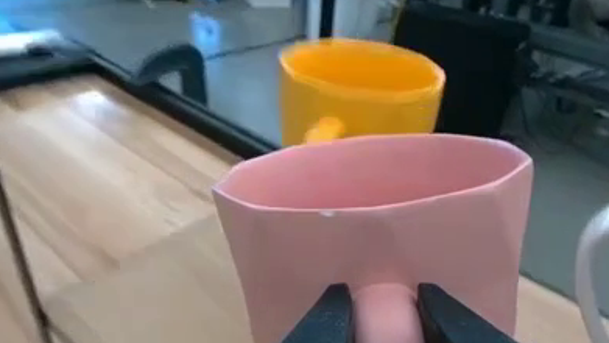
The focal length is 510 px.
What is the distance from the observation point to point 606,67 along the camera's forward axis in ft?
7.540

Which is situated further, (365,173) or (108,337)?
(108,337)

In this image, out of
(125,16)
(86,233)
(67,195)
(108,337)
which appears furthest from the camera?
(125,16)

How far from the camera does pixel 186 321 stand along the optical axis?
239 mm

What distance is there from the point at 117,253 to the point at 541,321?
0.897 ft

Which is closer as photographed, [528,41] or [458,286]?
[458,286]

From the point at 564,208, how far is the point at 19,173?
204.2cm

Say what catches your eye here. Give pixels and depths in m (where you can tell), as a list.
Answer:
- orange mug (360,89)
- pink mug (376,237): 0.107 m

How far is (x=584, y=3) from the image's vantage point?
115.23 inches

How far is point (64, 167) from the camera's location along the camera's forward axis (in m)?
0.442

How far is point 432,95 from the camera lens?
0.836 feet

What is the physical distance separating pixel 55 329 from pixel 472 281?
0.204 m

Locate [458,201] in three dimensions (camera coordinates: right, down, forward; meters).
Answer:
(0.034, 0.007, 0.107)

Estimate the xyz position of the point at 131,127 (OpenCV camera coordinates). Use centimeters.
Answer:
(-17.0, -4.3, 51.7)

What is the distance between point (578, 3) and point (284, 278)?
341.9cm

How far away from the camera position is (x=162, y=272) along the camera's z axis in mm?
269

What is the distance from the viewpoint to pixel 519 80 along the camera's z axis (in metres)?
2.443

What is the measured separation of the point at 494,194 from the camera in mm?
110
